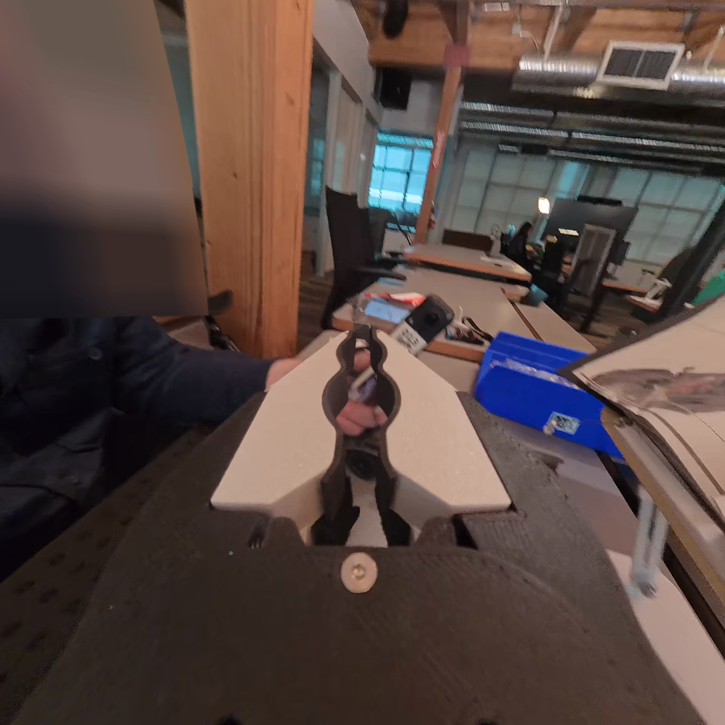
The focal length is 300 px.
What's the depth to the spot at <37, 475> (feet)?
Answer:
About 1.0 feet
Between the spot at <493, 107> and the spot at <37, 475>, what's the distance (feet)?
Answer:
About 20.6 feet
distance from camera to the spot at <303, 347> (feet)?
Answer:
About 7.8 feet
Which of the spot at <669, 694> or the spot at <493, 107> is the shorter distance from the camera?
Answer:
The spot at <669, 694>
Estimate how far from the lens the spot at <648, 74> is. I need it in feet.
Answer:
About 10.1 feet
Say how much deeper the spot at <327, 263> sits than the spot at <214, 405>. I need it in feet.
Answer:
About 14.8 feet
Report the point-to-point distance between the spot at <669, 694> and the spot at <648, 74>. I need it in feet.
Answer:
About 16.7 feet
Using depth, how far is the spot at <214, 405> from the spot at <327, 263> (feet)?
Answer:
About 15.8 feet
